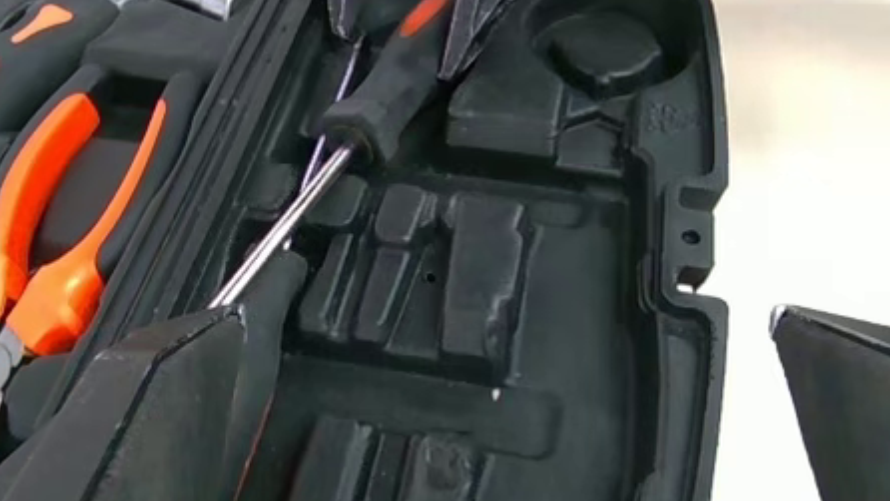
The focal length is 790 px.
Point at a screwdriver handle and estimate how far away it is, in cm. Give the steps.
Location: (372, 120)
Opposite edges: (381, 52), (432, 95)
Apparent size = sqrt((432 - 381)^2 + (95 - 52)^2) = 67 px
Actual size ≈ 2.1 cm
Depth = focal length * actual size / apparent size = 790 * 2.1 / 67 = 24.8 cm
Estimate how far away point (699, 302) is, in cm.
19.5
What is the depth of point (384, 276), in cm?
21.4
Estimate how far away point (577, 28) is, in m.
0.27
